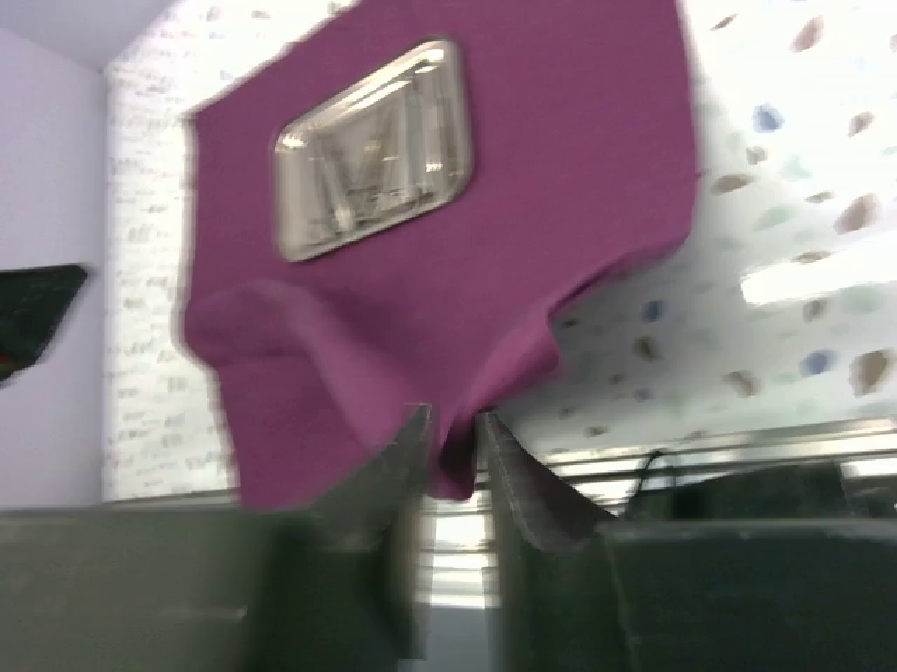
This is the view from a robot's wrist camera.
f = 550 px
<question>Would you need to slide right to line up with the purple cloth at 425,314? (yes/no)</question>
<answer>No.</answer>
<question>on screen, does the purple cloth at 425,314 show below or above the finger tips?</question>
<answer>In the 2D image, the purple cloth at 425,314 is above the finger tips.</answer>
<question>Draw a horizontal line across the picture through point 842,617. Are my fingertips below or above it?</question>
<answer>In the picture, the fingertips are above point 842,617.</answer>
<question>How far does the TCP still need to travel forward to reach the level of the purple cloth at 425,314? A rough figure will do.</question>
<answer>The gripper's remaining advance to be level with the purple cloth at 425,314 is 25 cm.</answer>
